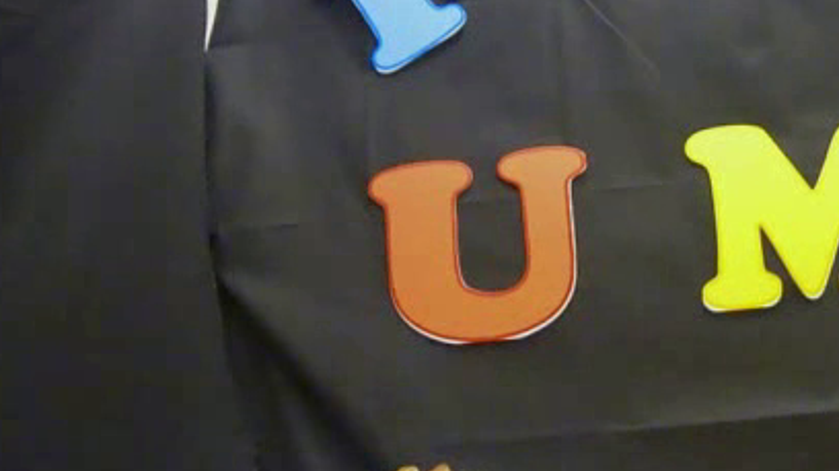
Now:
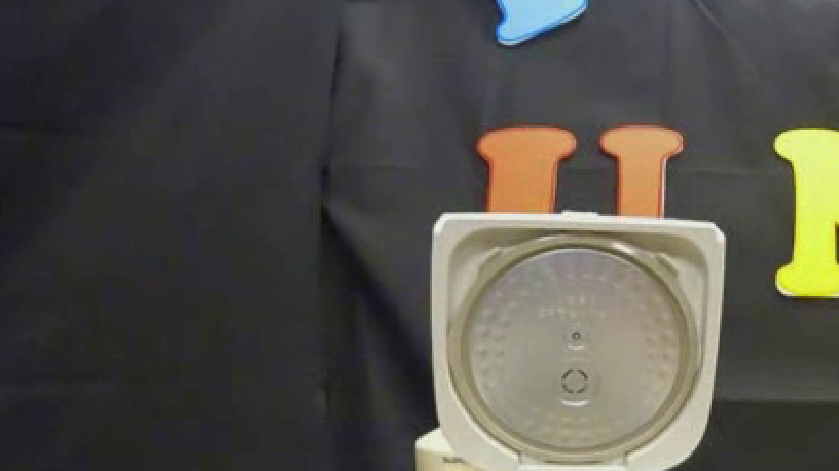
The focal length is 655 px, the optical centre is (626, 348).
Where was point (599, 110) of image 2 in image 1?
[493, 133]
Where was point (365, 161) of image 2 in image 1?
[254, 222]
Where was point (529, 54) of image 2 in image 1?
[410, 80]
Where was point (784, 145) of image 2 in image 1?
[696, 147]
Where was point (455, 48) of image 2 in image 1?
[333, 84]
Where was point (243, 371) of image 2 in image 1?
[173, 460]
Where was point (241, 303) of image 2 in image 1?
[155, 392]
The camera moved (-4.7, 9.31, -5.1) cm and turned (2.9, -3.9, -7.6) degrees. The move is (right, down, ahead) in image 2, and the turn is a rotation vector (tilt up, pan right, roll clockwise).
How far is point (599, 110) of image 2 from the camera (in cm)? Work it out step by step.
Same point in image 1: (493, 133)
Lens distortion: too large to triangulate
Depth by eye ≈ 91.7 cm
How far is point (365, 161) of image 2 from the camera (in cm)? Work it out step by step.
Same point in image 1: (254, 222)
Lens distortion: too large to triangulate
Depth by eye ≈ 91.2 cm
